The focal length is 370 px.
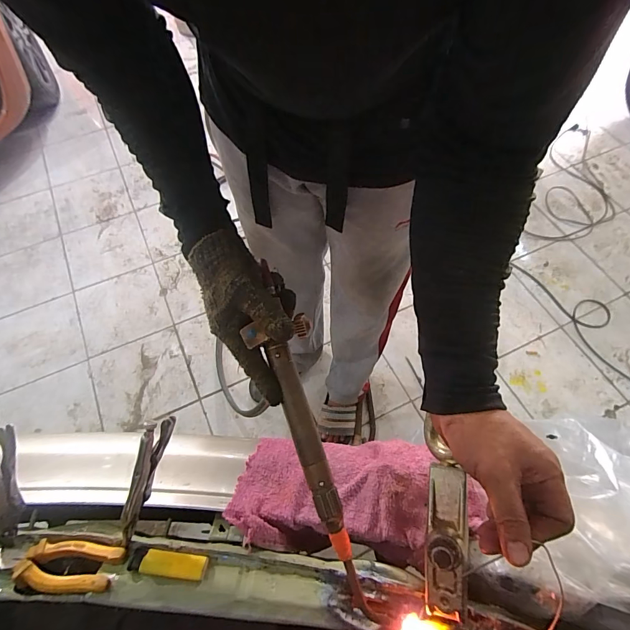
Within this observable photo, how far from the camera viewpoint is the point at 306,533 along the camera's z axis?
47.9cm

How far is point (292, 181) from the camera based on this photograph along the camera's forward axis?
587 mm

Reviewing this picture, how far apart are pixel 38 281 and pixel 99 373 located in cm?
57.6

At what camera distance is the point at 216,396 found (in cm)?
122.6

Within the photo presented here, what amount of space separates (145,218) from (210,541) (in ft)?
5.096

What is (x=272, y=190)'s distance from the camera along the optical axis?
1.974ft

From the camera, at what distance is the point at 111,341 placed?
137.5 centimetres

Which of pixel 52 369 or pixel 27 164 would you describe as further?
pixel 27 164

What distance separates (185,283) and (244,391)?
527 mm

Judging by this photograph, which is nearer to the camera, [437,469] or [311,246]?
[437,469]

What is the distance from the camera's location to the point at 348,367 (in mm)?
1022

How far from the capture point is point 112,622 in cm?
41.3

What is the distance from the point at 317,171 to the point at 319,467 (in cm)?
41.0

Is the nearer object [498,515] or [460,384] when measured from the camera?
[498,515]

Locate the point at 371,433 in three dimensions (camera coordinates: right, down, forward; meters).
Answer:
(0.178, 0.374, 1.143)

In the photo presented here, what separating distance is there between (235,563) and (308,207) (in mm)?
553

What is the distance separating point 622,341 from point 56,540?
1639 millimetres

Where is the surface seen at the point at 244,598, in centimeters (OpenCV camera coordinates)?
(-7.3, 29.2, 36.4)

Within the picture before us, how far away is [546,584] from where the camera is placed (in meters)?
0.343

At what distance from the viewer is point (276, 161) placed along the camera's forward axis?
1.839ft

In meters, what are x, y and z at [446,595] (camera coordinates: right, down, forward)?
(0.122, 0.260, 0.325)

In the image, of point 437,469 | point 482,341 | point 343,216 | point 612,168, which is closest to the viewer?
point 482,341

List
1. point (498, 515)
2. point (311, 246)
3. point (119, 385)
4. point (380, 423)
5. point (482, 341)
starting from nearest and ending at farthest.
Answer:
1. point (498, 515)
2. point (482, 341)
3. point (311, 246)
4. point (380, 423)
5. point (119, 385)
